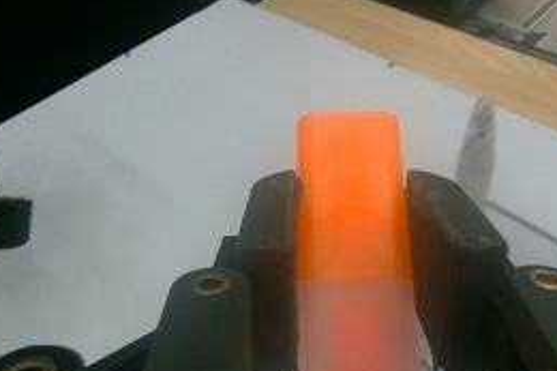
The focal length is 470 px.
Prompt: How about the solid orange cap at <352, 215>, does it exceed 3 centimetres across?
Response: no

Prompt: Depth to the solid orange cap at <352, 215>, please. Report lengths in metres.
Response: 0.087 metres

